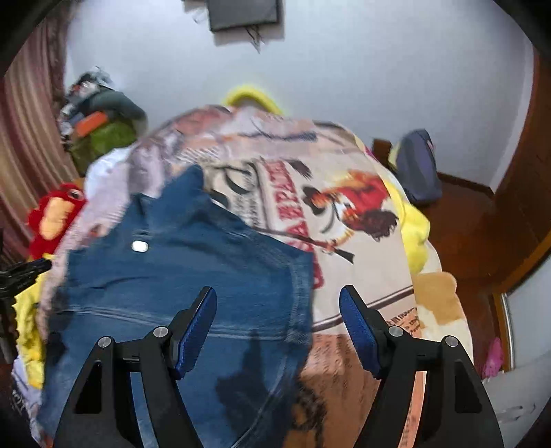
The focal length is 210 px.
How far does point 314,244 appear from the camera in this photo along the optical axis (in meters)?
0.287

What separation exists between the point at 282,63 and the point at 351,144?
2.945ft

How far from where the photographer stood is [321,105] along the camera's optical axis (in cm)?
113.3

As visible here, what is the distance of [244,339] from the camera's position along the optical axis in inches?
7.76

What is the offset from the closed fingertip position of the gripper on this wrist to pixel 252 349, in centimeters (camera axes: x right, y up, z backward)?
(-2.6, -8.3, -6.2)

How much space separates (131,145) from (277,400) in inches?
75.32

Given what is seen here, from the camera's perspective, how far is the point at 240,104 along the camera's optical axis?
1.168 m

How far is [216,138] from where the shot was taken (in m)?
0.491

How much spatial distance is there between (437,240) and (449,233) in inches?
5.60

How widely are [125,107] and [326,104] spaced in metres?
1.436

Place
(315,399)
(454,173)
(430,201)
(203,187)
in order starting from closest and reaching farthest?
(315,399) < (203,187) < (430,201) < (454,173)

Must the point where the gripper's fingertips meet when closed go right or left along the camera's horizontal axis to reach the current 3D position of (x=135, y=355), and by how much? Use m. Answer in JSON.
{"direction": "left", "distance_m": 0.056}

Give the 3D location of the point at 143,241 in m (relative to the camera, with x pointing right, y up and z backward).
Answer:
(-0.199, -0.014, -0.270)

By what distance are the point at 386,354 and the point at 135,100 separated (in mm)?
1926

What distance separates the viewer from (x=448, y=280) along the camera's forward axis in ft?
0.760

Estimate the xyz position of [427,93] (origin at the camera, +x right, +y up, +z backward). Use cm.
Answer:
(94.9, 88.0, -86.1)

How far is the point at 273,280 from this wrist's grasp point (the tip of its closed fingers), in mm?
95

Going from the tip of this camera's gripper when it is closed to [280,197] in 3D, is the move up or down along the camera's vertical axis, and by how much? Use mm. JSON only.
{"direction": "up", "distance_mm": 90}

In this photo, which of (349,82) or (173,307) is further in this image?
(349,82)

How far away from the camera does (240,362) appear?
18.2 centimetres

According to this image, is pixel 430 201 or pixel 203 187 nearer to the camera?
pixel 203 187

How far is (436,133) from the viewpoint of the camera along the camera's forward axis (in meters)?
1.047

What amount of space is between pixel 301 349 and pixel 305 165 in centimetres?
32.3

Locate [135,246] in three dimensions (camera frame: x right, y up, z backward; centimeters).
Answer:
(-21.8, -2.1, -27.0)

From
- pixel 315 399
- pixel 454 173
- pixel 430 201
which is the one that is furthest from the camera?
pixel 454 173

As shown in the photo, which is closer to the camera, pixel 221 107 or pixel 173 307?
pixel 173 307

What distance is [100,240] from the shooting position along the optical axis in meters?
0.310
